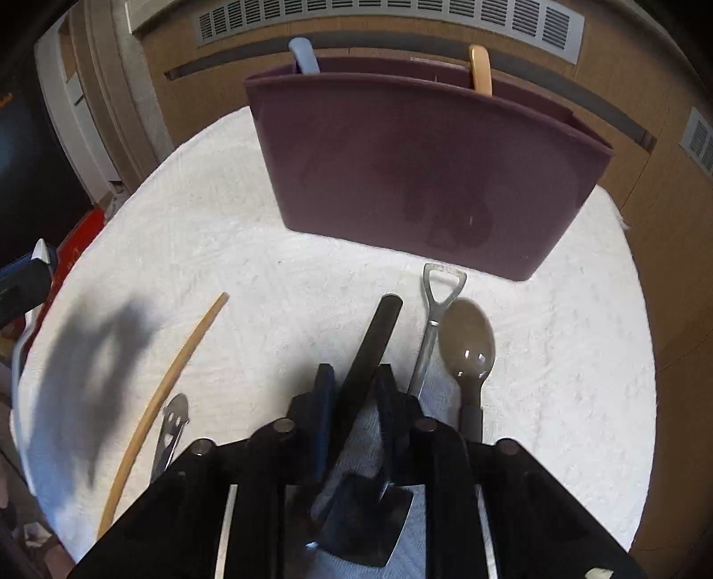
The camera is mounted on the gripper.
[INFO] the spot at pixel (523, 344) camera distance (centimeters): 13.3
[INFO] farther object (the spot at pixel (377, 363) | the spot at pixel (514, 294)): spot at pixel (514, 294)
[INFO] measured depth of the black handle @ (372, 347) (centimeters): 13.4
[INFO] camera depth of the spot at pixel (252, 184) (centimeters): 21.4
